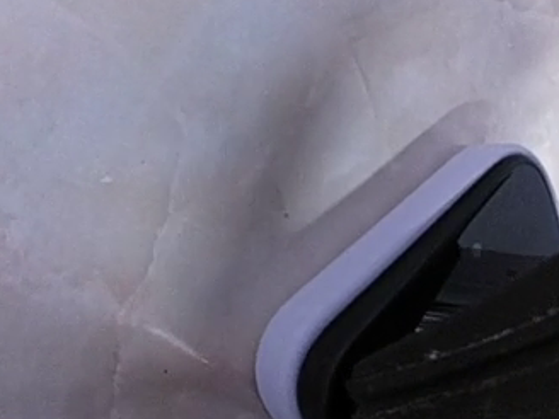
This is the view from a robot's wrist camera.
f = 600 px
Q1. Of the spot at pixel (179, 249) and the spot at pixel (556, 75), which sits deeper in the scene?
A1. spot at pixel (556, 75)

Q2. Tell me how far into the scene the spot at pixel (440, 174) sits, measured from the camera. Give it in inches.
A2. 4.5

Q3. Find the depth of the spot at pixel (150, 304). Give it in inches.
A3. 3.4

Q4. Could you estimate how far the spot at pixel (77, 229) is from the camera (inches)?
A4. 3.2

